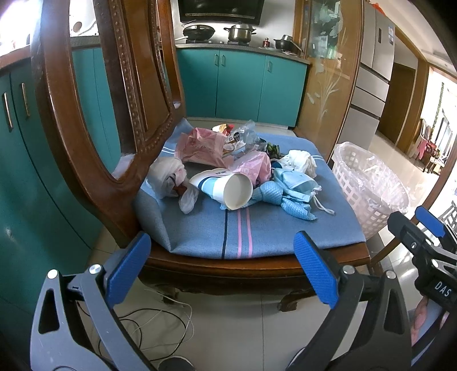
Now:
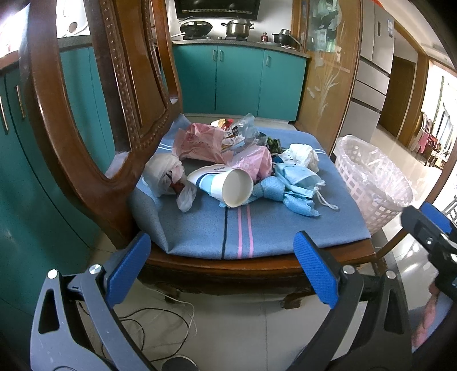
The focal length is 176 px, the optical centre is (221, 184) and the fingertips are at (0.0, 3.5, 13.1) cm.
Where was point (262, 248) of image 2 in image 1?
[261, 249]
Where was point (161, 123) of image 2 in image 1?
[165, 128]
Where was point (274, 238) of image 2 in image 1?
[273, 240]
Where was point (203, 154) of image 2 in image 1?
[205, 159]
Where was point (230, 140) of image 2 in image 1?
[231, 145]
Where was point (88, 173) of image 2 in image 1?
[98, 174]
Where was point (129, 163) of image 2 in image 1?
[134, 166]
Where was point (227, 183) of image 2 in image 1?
[228, 187]
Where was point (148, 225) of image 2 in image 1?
[152, 226]
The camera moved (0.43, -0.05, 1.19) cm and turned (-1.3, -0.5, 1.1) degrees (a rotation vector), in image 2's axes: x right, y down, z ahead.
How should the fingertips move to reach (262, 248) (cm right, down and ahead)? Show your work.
Match in image 1: (261, 249)
Lens distortion: small
Without the rotation = (261, 249) rotated by (1.3, 0.5, -1.1) degrees = (263, 244)
Parallax in y = 244 - 248 = -4 px, too small to triangulate
Depth by eye ≈ 20.9 cm
Right of the camera ≈ 5.2 cm
Down from the camera ≈ 8.3 cm
From the fingertips = (right, down, depth) - fingertips = (5.2, 8.3, 20.9) - (0.0, 3.5, 13.1) = (5.2, 4.8, 7.8) cm
Between the fingers? no
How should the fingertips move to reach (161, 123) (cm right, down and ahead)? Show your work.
Match in image 1: (165, 128)
Lens distortion: small
Without the rotation = (165, 128) rotated by (1.3, 0.5, -1.1) degrees = (165, 125)
Parallax in x = 165 - 161 = 4 px, too small to triangulate
Depth by eye ≈ 31.9 cm
Right of the camera ≈ -11.8 cm
Down from the camera ≈ -11.9 cm
From the fingertips = (right, down, depth) - fingertips = (-11.8, -11.9, 31.9) - (0.0, 3.5, 13.1) = (-11.8, -15.4, 18.8) cm
Between the fingers? no
